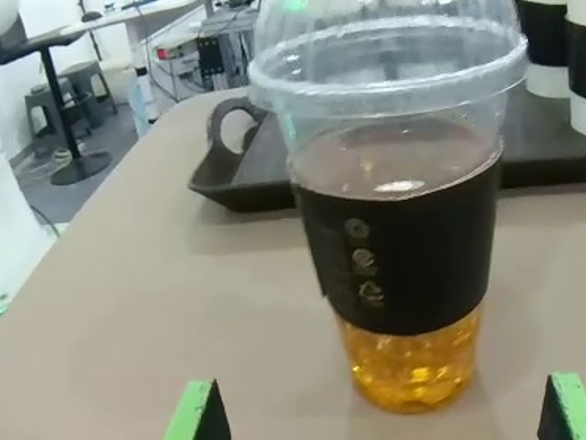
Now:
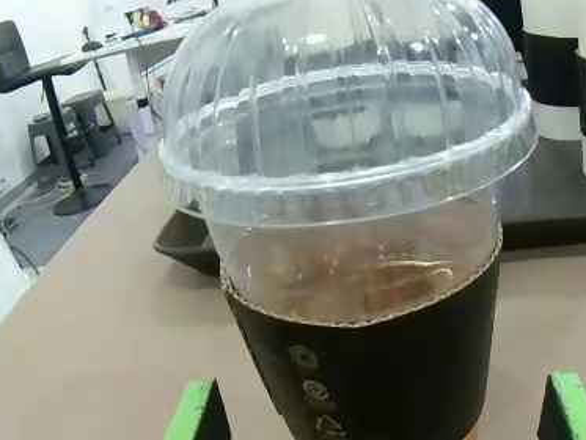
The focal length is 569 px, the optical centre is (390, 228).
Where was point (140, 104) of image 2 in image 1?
[139, 73]
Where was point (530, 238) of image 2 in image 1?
[524, 177]
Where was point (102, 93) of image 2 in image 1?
[98, 63]
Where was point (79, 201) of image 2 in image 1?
[76, 171]
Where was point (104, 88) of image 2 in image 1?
[99, 59]
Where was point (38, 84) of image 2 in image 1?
[36, 55]
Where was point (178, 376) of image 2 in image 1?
[215, 294]
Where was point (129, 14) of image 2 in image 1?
out of view
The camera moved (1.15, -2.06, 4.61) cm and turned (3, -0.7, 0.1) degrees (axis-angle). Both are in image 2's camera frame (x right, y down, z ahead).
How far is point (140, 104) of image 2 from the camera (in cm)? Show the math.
In image 1: (139, 73)
Lens distortion: too large to triangulate
Estimated depth ≈ 233.3 cm
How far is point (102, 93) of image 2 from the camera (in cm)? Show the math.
In image 1: (98, 63)
Lens distortion: too large to triangulate
Estimated depth ≈ 343.3 cm
